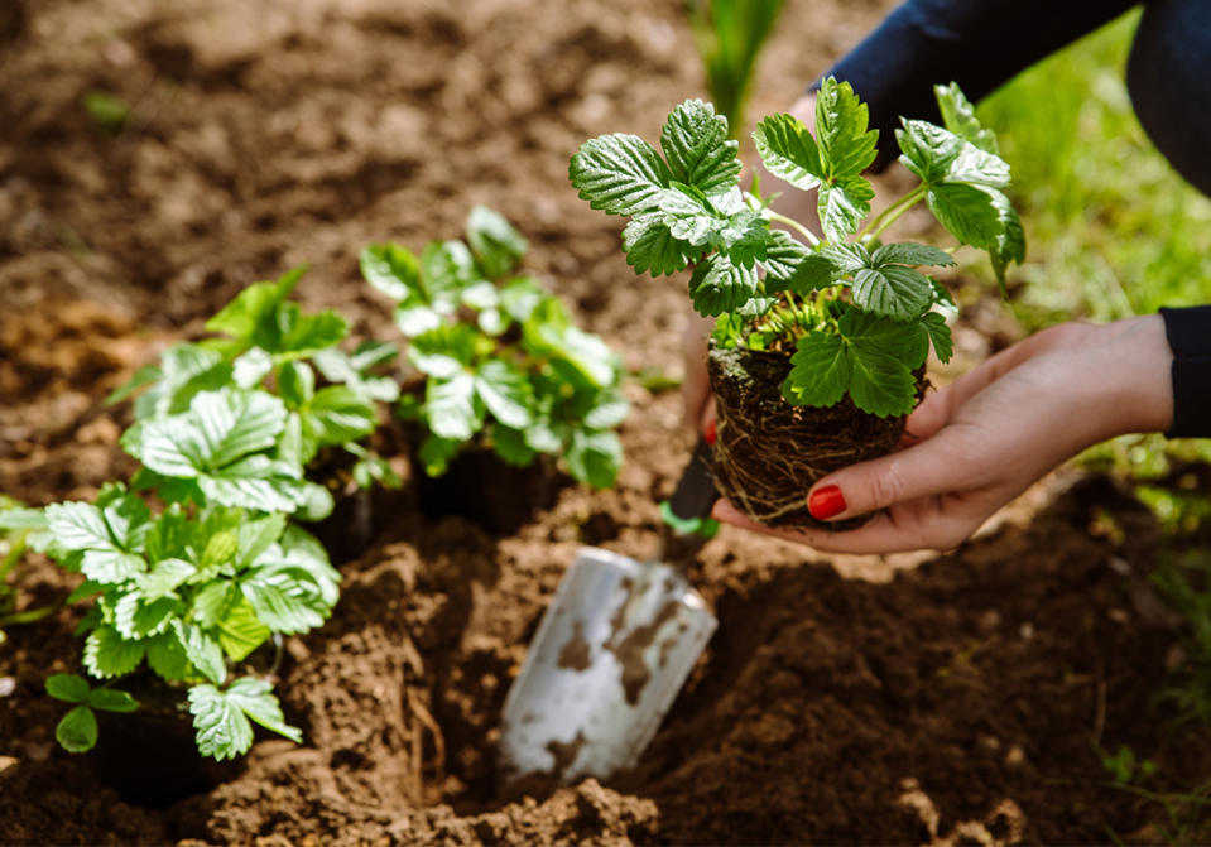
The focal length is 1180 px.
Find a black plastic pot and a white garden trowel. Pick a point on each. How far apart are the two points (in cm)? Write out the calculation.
Black plastic pot: pixel (155, 756), depth ≈ 50.7 cm
White garden trowel: pixel (611, 651), depth ≈ 59.3 cm
Gap across the image ≈ 19.8 cm
Depth gap = 59.3 − 50.7 = 8.6 cm
Distance = √(gap across the image² + depth gap²) = √(19.8² + 8.6²) = 21.6 cm
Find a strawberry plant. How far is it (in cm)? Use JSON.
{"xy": [808, 287], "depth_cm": 41.2}
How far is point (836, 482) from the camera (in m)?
0.477
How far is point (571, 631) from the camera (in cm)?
59.7
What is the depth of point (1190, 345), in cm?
50.7
